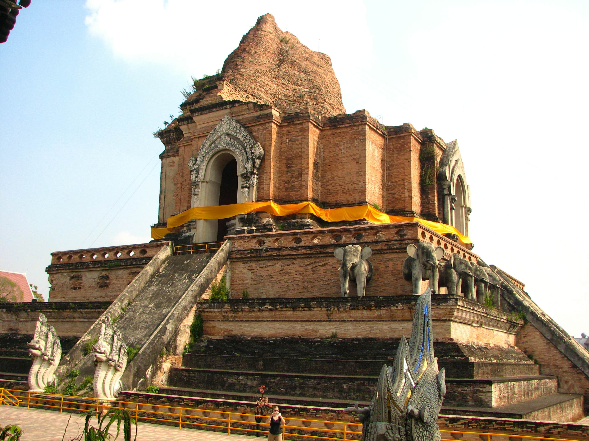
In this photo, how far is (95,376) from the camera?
12805 millimetres

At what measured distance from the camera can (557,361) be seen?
16.3 m

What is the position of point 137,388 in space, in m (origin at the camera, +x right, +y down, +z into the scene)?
(-3.39, 3.63, 13.37)

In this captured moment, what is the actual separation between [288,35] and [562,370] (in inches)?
673

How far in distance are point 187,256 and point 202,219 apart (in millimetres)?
2707

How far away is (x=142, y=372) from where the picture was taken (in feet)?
44.7

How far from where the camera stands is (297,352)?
46.1ft

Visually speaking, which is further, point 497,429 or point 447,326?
point 447,326

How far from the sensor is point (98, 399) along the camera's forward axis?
39.7 ft

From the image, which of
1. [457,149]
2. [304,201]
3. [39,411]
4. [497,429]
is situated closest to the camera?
[497,429]

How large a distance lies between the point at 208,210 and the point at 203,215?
0.25 metres

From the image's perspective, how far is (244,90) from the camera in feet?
75.3

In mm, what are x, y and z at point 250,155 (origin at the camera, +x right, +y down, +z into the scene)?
(-1469, -2181, 20672)

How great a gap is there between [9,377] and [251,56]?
1477cm

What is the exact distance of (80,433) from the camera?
33.2ft

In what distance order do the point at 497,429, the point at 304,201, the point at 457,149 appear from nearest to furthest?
1. the point at 497,429
2. the point at 304,201
3. the point at 457,149

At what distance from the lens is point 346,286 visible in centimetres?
1534

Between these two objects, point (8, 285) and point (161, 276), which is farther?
point (8, 285)

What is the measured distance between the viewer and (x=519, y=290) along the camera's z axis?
19.7 metres

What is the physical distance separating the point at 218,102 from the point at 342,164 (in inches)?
200

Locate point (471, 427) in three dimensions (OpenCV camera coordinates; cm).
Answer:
(284, 333, 997)

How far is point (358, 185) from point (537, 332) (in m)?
6.95

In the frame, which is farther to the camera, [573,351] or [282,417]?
[573,351]
